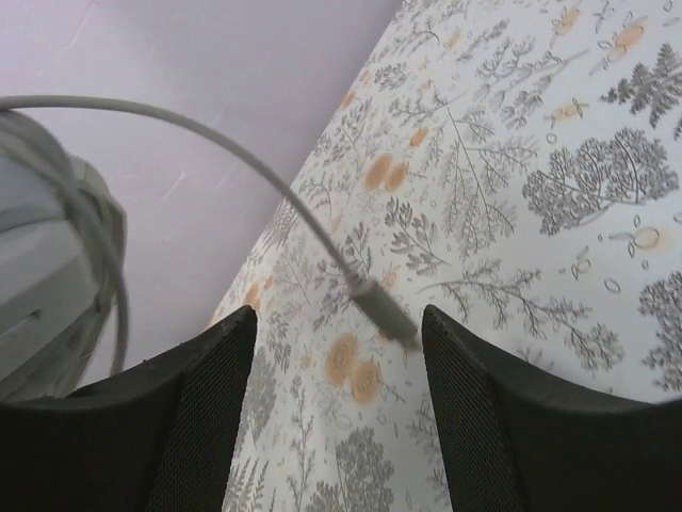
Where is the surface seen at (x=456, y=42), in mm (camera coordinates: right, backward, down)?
(105, -377, -198)

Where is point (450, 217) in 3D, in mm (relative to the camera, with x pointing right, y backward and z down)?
(72, -277, -29)

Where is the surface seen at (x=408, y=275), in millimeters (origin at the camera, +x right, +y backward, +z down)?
(46, -287, 10)

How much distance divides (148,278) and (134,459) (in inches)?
27.34

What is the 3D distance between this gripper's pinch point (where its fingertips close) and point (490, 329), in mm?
99

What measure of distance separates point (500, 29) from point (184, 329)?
0.664 m

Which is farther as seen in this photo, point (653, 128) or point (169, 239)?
point (169, 239)

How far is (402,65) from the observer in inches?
18.35

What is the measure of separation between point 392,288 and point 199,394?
217 mm

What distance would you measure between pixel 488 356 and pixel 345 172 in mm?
393

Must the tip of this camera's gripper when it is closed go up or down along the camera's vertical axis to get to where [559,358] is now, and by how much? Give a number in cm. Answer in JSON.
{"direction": "down", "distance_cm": 2.2}

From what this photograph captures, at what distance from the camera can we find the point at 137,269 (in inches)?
26.94

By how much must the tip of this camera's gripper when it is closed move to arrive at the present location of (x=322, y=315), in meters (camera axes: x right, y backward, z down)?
(-0.015, -0.220, 0.029)

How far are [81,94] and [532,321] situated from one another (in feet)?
2.055

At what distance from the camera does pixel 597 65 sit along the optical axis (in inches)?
8.85

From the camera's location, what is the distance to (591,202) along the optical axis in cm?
19.2

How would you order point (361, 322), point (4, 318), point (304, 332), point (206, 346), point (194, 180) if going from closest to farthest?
1. point (206, 346)
2. point (4, 318)
3. point (361, 322)
4. point (304, 332)
5. point (194, 180)

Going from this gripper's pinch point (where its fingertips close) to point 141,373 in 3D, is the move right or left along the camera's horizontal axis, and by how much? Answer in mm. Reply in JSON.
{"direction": "left", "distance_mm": 40}

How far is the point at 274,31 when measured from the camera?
580 mm

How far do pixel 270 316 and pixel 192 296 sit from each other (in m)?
0.309

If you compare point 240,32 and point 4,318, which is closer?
point 4,318

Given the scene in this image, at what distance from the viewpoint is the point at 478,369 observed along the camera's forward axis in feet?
0.288

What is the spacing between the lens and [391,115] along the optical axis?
43.0 centimetres

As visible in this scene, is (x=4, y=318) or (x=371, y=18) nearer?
(x=4, y=318)

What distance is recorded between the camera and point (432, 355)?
0.132 m

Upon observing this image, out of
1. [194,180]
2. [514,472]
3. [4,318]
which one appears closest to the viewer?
[514,472]

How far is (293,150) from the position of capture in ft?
2.151
